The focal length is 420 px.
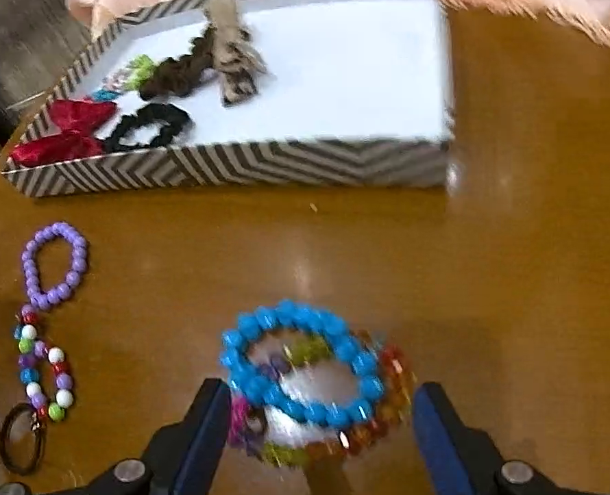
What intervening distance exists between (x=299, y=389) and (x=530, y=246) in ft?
0.415

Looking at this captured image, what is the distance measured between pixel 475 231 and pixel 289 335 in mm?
102

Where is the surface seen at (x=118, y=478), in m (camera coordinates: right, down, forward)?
(-0.038, 0.045, 0.069)

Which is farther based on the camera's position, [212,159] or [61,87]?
[61,87]

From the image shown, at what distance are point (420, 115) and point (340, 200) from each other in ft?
0.255

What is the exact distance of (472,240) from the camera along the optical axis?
18.9 centimetres

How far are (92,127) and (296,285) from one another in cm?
24.2

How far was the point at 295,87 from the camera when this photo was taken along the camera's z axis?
279 mm

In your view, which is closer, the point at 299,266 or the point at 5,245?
the point at 299,266

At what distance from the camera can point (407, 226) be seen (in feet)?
0.664

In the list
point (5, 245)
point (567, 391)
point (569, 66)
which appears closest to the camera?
point (567, 391)

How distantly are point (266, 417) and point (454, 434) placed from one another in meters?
0.101

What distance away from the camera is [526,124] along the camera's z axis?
22.2 centimetres

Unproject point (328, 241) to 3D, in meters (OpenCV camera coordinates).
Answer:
(0.012, -0.003, 0.208)

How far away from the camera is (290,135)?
10.01 inches

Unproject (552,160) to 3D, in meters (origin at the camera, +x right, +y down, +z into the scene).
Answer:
(0.138, -0.052, 0.204)

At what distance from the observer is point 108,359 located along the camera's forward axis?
0.202 m

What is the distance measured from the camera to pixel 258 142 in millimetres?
203

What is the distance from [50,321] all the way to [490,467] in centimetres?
25.3

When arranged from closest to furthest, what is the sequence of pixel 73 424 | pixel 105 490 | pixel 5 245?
pixel 105 490, pixel 73 424, pixel 5 245

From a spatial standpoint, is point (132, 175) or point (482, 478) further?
point (132, 175)

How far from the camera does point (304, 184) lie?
23.1 centimetres

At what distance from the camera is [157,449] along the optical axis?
0.081 meters
